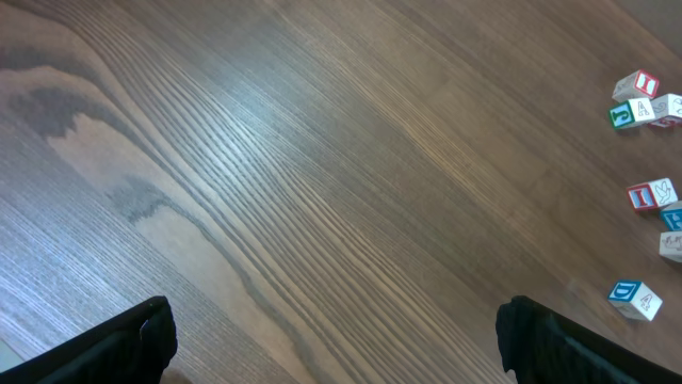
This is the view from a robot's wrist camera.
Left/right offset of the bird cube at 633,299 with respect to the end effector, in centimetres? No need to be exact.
32 to the right
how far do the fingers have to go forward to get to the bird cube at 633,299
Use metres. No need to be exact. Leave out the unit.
0.21
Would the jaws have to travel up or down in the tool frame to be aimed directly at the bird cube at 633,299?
down
